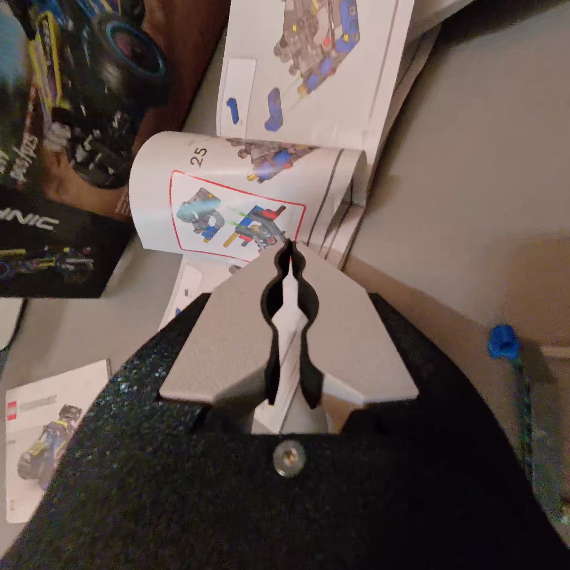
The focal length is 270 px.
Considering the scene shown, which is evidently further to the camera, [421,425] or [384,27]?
[384,27]

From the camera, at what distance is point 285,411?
0.158 meters

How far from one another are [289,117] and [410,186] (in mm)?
75

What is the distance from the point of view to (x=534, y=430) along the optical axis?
0.103 metres

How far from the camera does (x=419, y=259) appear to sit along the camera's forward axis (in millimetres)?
136

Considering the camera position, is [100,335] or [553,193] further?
[100,335]

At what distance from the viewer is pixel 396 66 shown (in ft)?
0.363

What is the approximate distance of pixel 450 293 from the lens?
0.424 feet

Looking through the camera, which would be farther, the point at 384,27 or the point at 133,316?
the point at 133,316

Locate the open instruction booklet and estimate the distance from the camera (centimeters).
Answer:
(301, 54), 12.9 centimeters

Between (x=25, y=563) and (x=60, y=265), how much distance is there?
0.188m

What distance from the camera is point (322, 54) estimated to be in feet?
0.407

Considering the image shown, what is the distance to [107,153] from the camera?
0.172 m

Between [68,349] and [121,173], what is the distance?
0.159 metres

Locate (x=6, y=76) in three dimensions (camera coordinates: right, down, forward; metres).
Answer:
(-0.129, -0.097, 0.124)

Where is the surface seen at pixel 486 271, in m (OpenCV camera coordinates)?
(0.095, -0.007, 0.124)

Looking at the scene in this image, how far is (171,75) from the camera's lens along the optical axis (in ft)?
0.593

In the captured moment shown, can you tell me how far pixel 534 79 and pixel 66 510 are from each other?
22.0 centimetres

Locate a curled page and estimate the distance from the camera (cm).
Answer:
(235, 201), 13.5 cm
